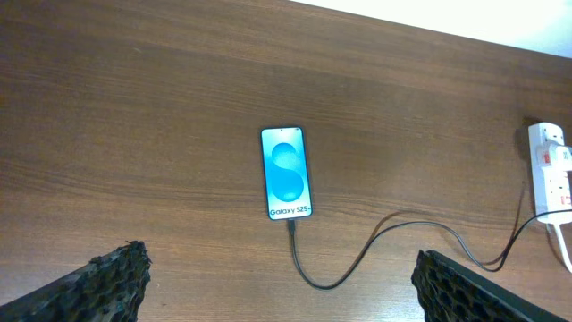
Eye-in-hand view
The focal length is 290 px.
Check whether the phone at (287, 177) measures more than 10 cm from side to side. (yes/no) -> no
